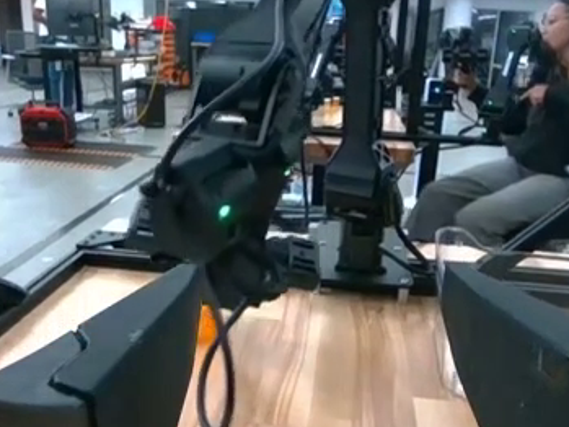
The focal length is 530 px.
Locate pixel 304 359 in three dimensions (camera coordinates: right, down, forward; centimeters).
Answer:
(1.9, 14.4, 52.5)

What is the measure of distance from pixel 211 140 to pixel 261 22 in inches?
4.30

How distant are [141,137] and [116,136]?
0.27 m

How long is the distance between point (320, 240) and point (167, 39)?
4660 mm

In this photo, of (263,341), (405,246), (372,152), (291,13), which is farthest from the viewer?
(405,246)

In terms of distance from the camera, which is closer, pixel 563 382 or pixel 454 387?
pixel 563 382

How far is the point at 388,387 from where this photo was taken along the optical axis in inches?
19.17

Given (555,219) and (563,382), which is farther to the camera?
(555,219)

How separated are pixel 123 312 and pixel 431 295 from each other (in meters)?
0.62

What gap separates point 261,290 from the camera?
43.0 cm

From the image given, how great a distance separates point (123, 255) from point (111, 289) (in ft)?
0.24

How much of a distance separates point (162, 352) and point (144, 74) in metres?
5.56

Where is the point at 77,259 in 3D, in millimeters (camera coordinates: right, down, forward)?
(-274, 61, 698)

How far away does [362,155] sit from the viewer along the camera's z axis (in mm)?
611

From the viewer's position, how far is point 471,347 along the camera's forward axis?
0.09 m

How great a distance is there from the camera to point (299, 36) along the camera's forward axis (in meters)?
0.41

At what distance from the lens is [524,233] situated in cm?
64.0

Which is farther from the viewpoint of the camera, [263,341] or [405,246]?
[405,246]

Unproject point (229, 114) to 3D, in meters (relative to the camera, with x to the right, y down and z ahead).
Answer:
(-0.040, -0.072, 0.382)

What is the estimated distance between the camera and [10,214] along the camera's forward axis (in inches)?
132.74

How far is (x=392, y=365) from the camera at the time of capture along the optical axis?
521 millimetres

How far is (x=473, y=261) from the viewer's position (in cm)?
65.1

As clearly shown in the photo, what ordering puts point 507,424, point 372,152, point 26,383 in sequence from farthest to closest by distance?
point 372,152, point 507,424, point 26,383
